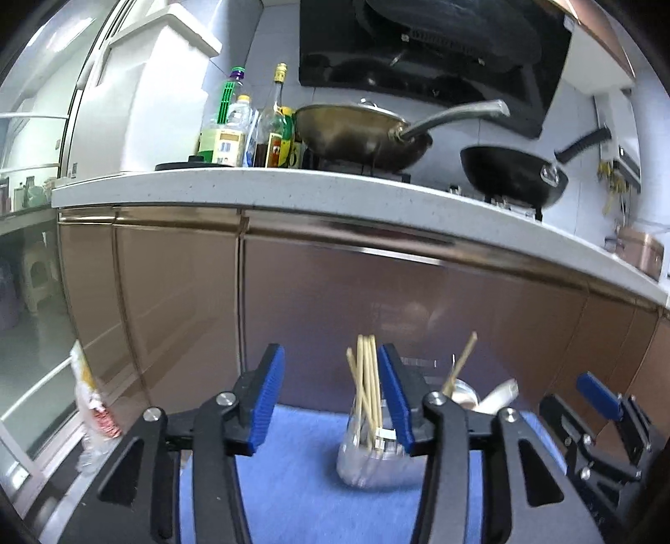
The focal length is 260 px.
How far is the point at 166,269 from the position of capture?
12.49 inches

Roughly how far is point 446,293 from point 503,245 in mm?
96

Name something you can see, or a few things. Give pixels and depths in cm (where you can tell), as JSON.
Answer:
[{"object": "plastic bag", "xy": [94, 415]}, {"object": "holder", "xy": [369, 457], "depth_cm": 20.9}]

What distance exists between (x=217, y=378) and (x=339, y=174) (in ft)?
1.157

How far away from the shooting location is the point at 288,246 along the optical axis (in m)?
0.296

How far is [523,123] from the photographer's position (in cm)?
62.2

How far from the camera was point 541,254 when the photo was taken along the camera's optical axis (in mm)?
263

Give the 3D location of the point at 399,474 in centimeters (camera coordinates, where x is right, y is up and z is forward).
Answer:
(7.5, -22.9, 21.9)

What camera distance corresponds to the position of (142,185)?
0.277 metres

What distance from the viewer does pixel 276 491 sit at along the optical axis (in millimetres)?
215

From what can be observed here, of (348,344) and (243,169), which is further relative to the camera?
(348,344)

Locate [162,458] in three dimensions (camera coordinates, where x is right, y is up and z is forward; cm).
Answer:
(-4.9, -5.2, 4.6)

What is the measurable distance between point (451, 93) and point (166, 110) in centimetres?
79.9

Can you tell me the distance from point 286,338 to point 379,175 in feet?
1.407

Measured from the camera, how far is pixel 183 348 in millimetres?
353

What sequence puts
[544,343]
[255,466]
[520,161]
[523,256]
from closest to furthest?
[255,466] < [523,256] < [544,343] < [520,161]

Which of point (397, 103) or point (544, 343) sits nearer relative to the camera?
point (544, 343)

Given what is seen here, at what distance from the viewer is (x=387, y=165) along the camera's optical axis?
20.71 inches
